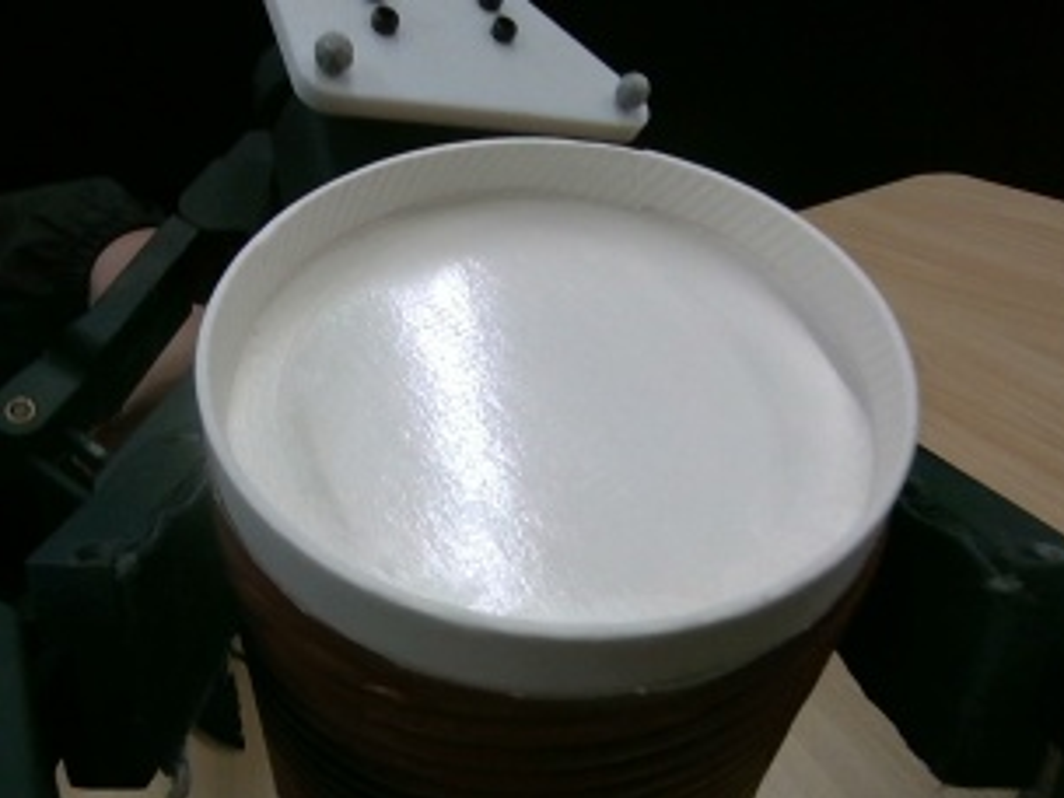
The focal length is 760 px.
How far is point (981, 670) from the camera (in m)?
0.069
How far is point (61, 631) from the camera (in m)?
0.067
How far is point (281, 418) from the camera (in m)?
0.071
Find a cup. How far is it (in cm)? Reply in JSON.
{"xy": [558, 383], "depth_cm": 7.4}
